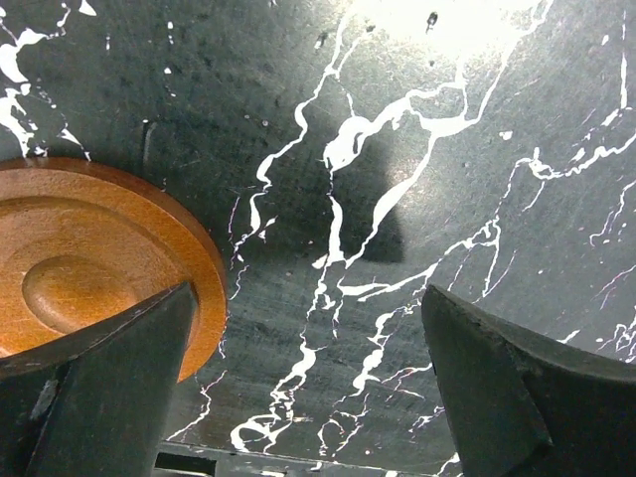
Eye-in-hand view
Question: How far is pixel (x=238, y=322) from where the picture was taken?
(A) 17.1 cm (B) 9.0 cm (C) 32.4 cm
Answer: (A) 17.1 cm

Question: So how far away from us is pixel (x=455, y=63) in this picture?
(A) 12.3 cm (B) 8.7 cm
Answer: (A) 12.3 cm

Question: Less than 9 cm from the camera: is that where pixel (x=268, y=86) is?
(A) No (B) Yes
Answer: (A) No

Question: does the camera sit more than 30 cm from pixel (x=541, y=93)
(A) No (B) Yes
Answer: (A) No

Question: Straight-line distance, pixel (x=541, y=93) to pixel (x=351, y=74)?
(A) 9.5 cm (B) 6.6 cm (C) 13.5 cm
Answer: (B) 6.6 cm

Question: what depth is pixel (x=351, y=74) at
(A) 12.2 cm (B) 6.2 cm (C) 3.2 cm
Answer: (A) 12.2 cm

